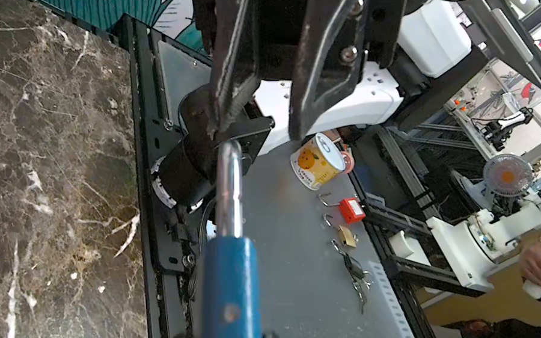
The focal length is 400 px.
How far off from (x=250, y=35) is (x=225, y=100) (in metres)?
0.055

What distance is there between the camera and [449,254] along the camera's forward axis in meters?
0.997

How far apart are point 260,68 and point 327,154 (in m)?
0.519

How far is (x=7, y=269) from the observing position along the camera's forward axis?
0.299 meters

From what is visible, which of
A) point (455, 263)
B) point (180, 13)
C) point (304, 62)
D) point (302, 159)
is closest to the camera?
point (304, 62)

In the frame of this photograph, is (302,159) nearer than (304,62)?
No

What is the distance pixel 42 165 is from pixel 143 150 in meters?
0.129

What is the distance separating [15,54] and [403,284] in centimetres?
73.2

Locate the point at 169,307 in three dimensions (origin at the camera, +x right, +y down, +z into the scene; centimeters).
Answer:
(-9.9, 12.2, 39.5)

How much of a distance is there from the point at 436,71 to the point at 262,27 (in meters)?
0.279

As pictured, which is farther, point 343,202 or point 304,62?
point 343,202

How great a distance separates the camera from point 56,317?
1.018 ft

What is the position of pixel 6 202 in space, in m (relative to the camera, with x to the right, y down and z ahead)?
(-0.224, 0.026, 0.323)

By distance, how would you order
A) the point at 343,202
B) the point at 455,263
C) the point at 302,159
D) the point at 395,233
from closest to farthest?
the point at 302,159 → the point at 343,202 → the point at 395,233 → the point at 455,263

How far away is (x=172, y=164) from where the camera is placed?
43.3cm

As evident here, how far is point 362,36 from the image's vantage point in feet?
0.600

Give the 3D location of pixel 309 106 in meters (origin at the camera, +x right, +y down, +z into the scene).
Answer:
(0.013, -0.022, 0.145)

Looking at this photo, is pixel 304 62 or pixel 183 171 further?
pixel 183 171

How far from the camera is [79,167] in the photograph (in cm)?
39.8

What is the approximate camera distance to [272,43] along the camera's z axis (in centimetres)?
20.1

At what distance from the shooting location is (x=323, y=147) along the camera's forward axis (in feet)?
2.369

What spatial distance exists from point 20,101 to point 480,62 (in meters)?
0.495

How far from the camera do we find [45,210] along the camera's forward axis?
0.347 meters
